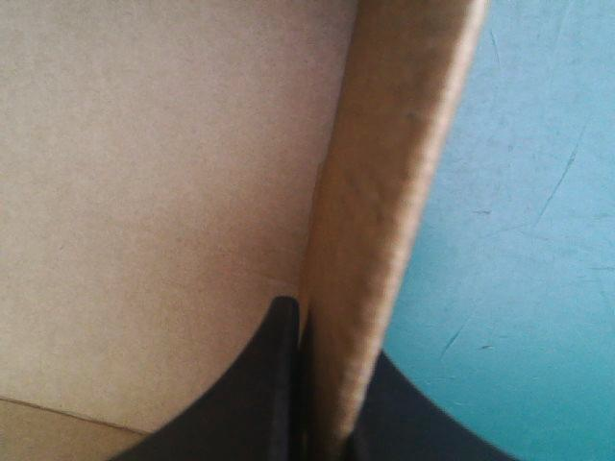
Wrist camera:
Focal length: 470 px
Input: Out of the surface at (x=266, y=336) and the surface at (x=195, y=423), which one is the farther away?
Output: The surface at (x=266, y=336).
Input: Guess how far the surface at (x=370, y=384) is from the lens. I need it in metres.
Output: 0.078 m.
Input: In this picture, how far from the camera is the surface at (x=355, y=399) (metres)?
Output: 0.073 m.
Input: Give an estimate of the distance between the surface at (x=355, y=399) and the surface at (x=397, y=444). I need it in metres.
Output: 0.012 m.
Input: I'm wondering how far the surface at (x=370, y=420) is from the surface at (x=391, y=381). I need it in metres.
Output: 0.013 m.
